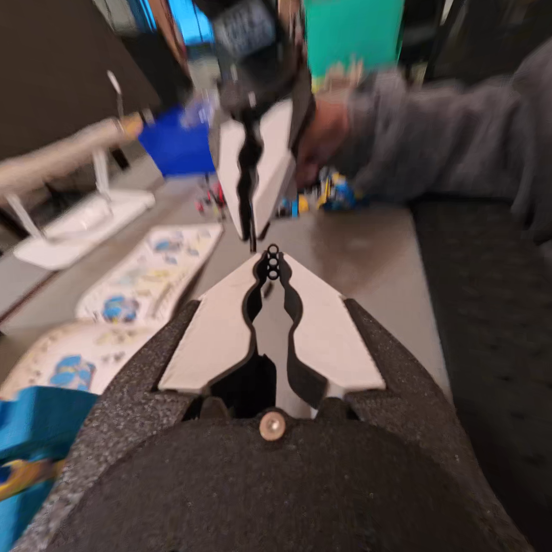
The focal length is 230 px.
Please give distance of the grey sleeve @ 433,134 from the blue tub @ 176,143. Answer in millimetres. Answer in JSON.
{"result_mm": 459}
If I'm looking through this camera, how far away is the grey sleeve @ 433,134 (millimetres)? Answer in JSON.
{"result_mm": 251}
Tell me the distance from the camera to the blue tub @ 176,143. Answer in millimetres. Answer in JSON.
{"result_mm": 481}
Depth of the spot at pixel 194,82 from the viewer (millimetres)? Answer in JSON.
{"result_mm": 4042}
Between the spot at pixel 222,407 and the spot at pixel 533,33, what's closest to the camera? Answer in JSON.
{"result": "spot at pixel 222,407"}
